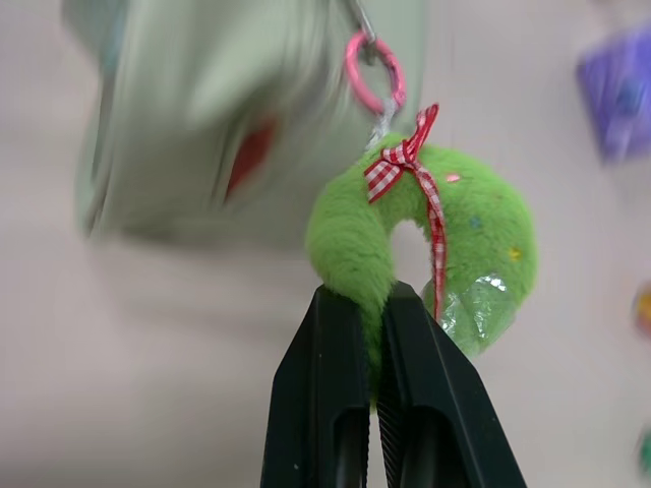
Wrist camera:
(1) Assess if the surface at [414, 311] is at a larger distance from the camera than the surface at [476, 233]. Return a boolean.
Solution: False
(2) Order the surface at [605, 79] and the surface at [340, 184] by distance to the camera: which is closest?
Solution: The surface at [340, 184].
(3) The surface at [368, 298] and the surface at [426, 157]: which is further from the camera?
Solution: The surface at [426, 157].
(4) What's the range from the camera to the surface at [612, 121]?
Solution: About 17.0 inches.
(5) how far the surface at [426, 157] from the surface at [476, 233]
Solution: About 0.9 inches.
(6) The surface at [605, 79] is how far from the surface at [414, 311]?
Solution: About 19.2 inches.
